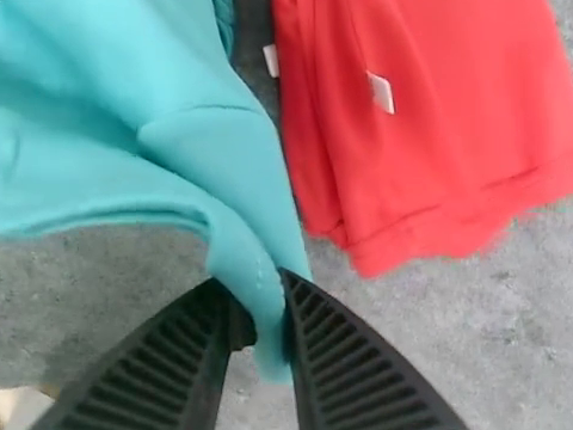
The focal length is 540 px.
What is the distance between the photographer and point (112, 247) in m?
0.265

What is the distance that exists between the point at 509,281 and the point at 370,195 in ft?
0.459

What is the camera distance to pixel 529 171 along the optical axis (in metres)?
0.262

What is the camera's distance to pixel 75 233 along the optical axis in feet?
0.855

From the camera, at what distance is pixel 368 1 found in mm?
212

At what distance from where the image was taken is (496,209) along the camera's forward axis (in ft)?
0.881

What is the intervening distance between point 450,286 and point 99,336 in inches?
7.64

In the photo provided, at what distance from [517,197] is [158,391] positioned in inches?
8.78

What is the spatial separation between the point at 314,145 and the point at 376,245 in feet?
0.174

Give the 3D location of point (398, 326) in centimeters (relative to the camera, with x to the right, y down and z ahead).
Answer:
(6.4, 6.4, 31.0)

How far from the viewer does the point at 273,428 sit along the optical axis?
0.299 meters

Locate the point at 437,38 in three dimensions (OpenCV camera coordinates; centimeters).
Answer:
(7.0, -8.2, 24.6)

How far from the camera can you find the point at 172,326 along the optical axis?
10.8 cm

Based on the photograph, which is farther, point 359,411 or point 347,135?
point 347,135

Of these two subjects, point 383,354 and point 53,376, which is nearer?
point 383,354

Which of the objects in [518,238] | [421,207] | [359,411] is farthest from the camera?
[518,238]

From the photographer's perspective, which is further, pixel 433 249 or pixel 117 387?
pixel 433 249

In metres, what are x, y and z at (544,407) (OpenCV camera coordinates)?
(0.164, 0.122, 0.343)

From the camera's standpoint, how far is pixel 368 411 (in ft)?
0.292

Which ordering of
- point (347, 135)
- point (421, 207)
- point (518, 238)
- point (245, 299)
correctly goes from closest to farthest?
point (245, 299) < point (347, 135) < point (421, 207) < point (518, 238)

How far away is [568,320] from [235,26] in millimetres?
270

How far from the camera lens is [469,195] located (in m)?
0.265

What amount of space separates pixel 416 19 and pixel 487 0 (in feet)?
0.137
